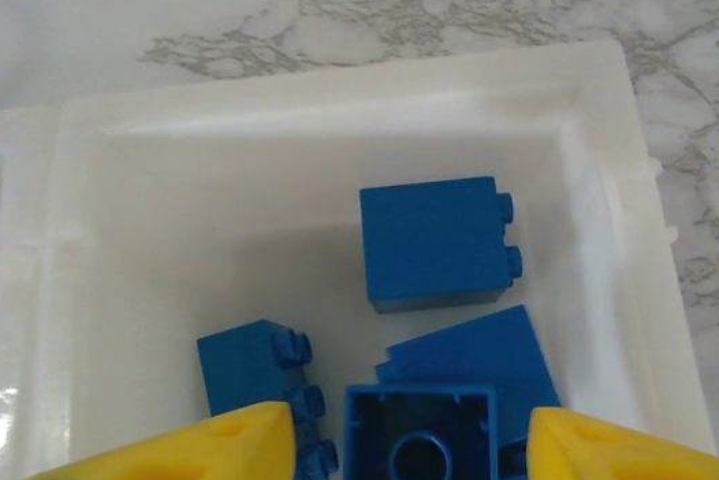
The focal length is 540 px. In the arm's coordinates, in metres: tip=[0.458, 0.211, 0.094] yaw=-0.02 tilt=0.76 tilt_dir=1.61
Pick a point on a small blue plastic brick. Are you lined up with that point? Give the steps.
Small blue plastic brick: at (438, 252)
Going straight down, the gripper lands at: (420, 427)
Error right in the image ≈ 0.004 m
Error up in the image ≈ 0.045 m
Image right, in the arm's axes = (cos(yaw), sin(yaw)) = (cos(-0.02), sin(-0.02)) = (1.000, -0.020)
Image up, in the arm's axes = (-sin(yaw), cos(yaw)) = (0.020, 1.000)
Move = error right × image right + error up × image up = 0.004 × (1.000, -0.020) + 0.045 × (0.020, 1.000) = (0.005, 0.045) m
Goal = tip + move = (0.458, 0.211) + (0.005, 0.045) = (0.463, 0.256) m
Length of the move = √(0.005² + 0.045²) = 0.045 m
Lined up (within 0.02 m)? 0.045 ≥ 0.02, so no
